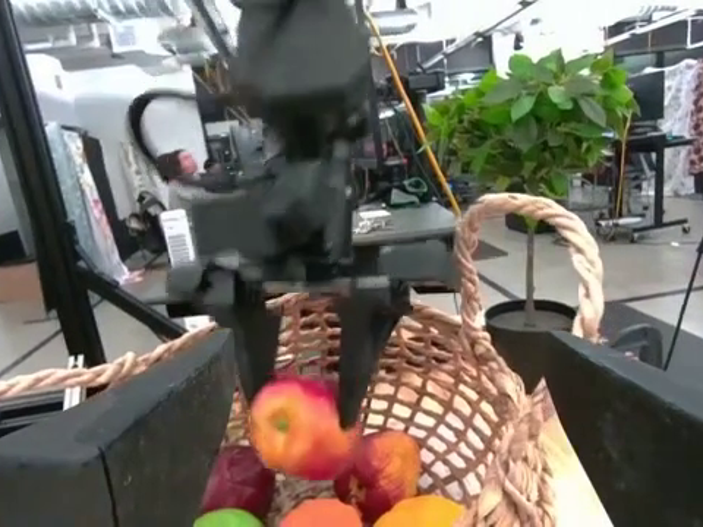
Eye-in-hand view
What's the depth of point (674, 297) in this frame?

3.03 m

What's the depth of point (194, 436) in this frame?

0.08 m

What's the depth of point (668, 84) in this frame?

4.54 m

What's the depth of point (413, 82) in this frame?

1.23 m

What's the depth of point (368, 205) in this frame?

1.52 m

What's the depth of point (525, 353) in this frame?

0.60 m

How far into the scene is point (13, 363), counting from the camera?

3.25 m

